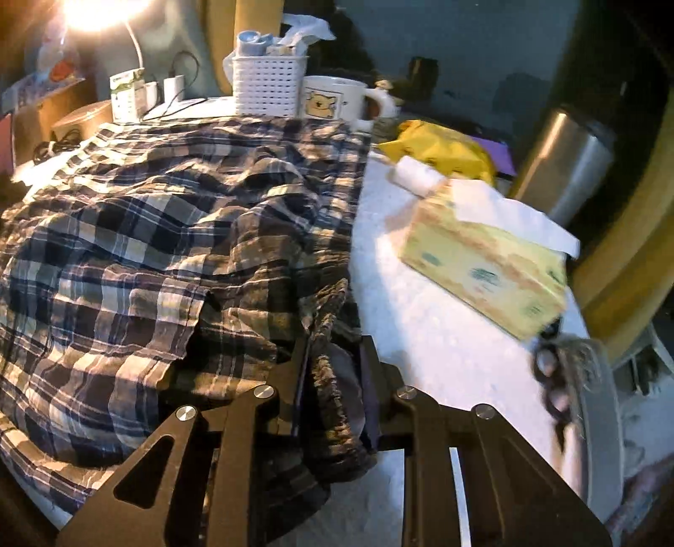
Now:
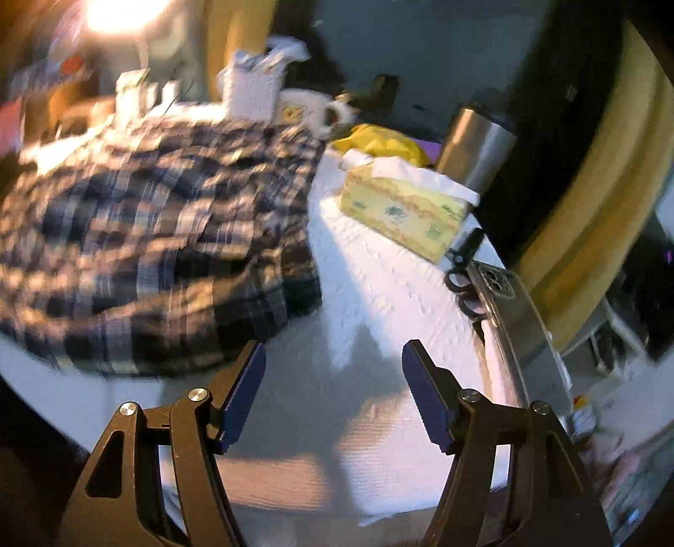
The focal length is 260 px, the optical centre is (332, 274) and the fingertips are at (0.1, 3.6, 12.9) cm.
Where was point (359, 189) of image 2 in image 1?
[434, 237]
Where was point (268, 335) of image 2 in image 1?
[305, 517]
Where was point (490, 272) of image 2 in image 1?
[582, 352]
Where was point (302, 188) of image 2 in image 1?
[343, 217]
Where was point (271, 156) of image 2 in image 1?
[295, 167]
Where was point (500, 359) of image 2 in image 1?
[576, 476]
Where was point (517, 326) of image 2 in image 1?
[600, 428]
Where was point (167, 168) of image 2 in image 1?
[144, 200]
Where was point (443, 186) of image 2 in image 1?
[545, 233]
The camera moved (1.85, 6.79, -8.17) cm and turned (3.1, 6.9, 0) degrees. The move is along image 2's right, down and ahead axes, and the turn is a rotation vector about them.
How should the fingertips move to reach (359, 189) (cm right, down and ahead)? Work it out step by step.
Match in image 1: (434, 237)
Lens distortion: small
Without the rotation = (434, 237) rotated by (-3.1, -6.9, 0) degrees = (399, 252)
Parallax in y = 252 - 189 = 63 px
Pixels from centre = 252 - 274 = -22 px
Depth = (focal length * move down - pixels from centre * move ahead) / parallax = (260 * 6.79 - (-22) * (-8.17)) / 63 = (1765.4 - 179.74) / 63 = 1585.66 / 63 = 25.2 cm
Right of the camera: about 2.7 cm
Down from the camera: about -8.6 cm
From the fingertips = (right, down, depth) - fingertips = (2.7, -8.6, 25.2) - (0.1, 3.6, 12.9) = (2.6, -12.2, 12.3) cm
Would the fingertips close on that exact spot? no
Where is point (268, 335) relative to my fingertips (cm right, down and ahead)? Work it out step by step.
Match in image 1: (305, 517)
Lens distortion: too large to triangulate
Depth: about 14.4 cm
Right of the camera: about -3.7 cm
Down from the camera: about 3.5 cm
From the fingertips = (right, down, depth) - fingertips = (-3.7, 3.5, 14.4) - (0.1, 3.6, 12.9) = (-3.8, -0.1, 1.5) cm
Would the fingertips close on that exact spot? maybe
